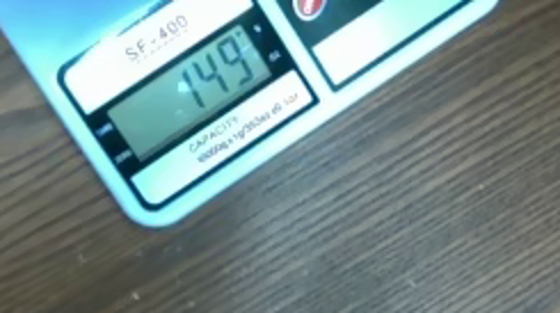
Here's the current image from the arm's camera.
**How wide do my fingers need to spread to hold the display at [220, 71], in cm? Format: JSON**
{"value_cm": 2.0}

